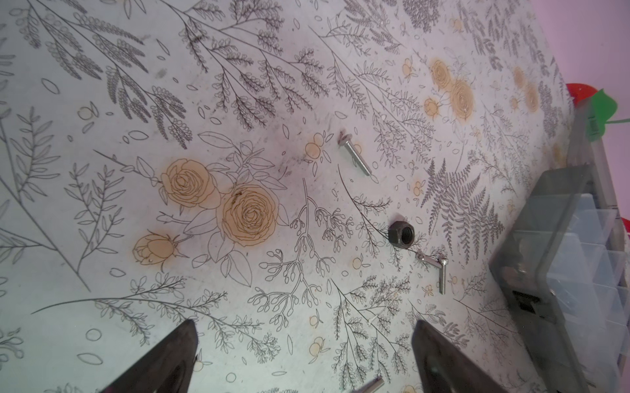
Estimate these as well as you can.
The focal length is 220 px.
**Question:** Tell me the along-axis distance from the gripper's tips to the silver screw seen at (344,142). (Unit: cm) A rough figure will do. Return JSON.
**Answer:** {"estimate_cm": 11}

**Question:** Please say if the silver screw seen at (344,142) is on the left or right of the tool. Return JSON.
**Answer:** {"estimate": "right"}

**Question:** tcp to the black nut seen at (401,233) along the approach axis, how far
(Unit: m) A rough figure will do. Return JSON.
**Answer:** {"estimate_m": 0.10}

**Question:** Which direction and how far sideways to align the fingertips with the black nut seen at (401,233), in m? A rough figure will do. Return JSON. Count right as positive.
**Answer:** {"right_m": 0.08}

